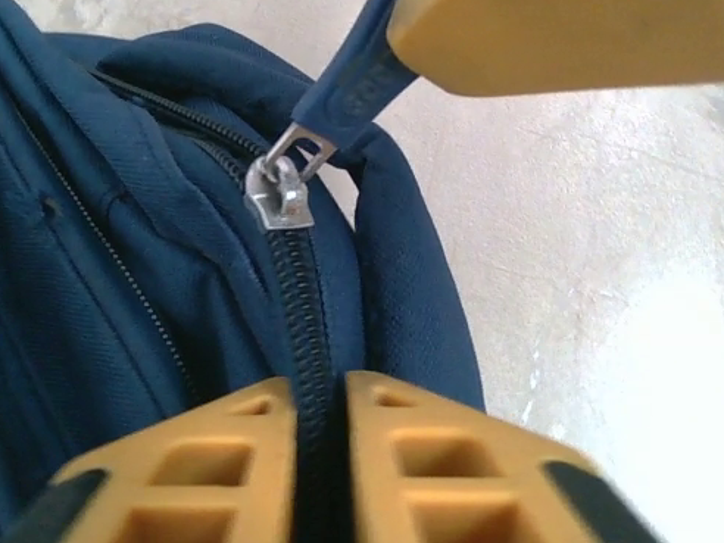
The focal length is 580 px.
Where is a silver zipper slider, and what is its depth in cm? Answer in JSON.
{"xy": [277, 192], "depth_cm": 9.5}
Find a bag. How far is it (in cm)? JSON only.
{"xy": [66, 277], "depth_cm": 11.9}
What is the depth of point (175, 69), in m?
0.14
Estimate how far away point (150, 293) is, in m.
0.12
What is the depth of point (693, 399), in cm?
17.4
